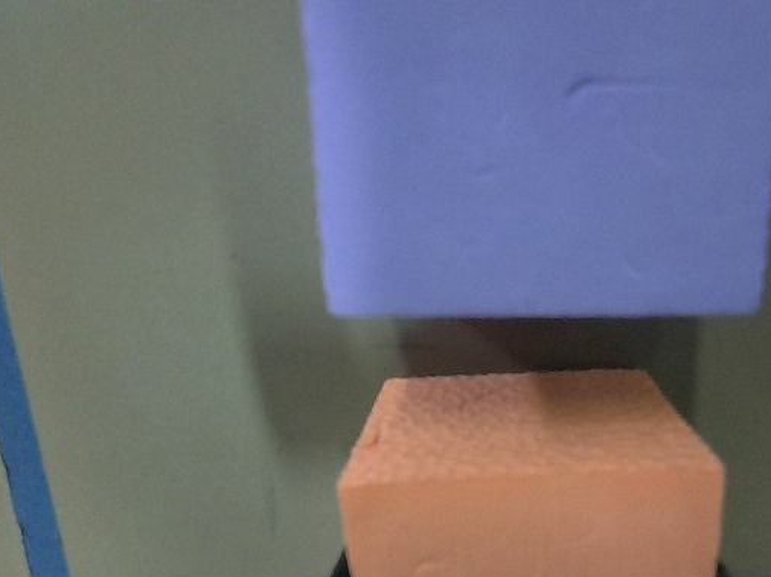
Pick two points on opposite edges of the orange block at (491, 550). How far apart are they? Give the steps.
Physical span ≈ 5.7 cm
Edge pixels: (348, 550), (716, 550)
Apparent span = 716 - 348 = 368 px
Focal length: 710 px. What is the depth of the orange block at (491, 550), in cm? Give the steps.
Depth = focal length · physical span / apparent span = 710 · 5.7 / 368 = 11.0 cm
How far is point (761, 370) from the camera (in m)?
0.163
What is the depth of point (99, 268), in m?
0.159
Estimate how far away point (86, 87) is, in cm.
14.9
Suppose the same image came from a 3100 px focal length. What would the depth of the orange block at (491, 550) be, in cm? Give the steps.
Depth = focal length · physical span / apparent span = 3100 · 5.7 / 368 = 48.0 cm
